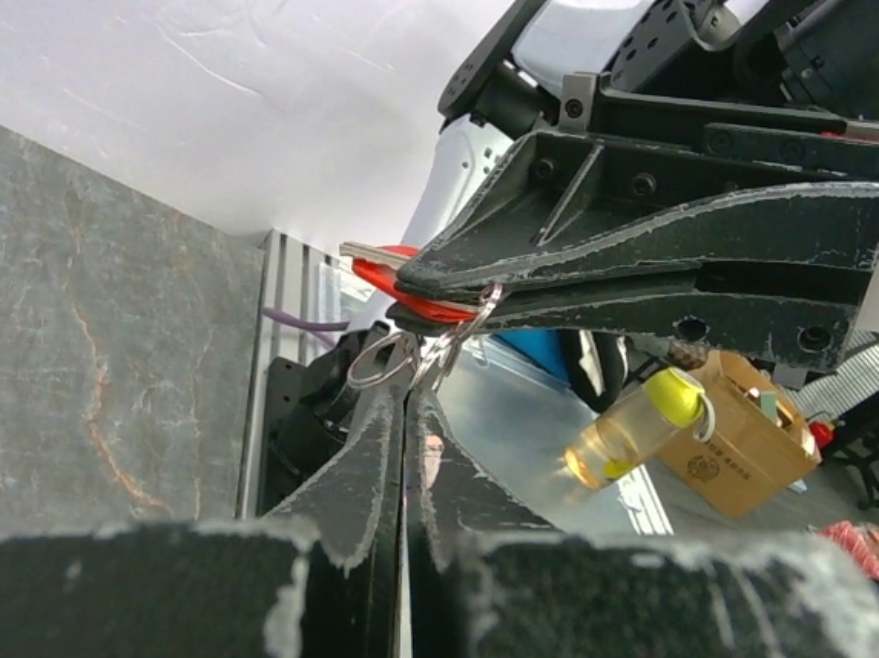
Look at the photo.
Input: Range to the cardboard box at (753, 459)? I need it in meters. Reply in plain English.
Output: Roughly 2.74 metres.
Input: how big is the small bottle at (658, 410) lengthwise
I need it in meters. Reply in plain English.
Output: Probably 0.18 metres.
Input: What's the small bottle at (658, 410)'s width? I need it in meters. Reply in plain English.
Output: Probably around 0.07 metres.
